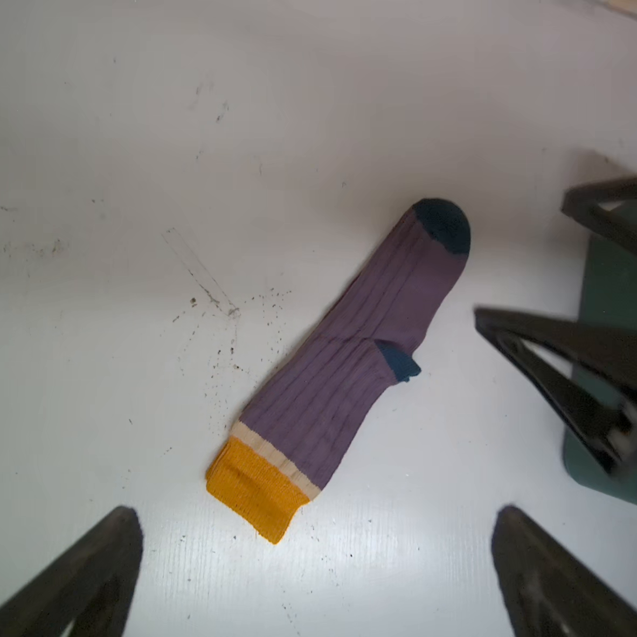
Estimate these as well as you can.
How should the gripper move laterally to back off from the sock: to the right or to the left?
Right.
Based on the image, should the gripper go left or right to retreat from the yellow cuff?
Right.
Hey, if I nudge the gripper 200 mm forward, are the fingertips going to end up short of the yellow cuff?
Nope.
